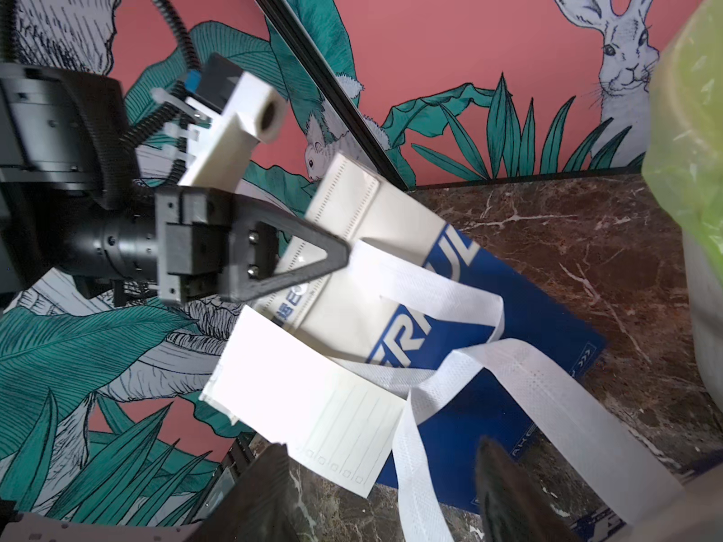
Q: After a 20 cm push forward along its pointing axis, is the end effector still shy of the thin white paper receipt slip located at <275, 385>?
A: No.
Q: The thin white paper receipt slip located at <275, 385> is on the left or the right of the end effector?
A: left
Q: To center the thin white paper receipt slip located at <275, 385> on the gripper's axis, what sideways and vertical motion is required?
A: Left 7.4 cm; down 7.1 cm.
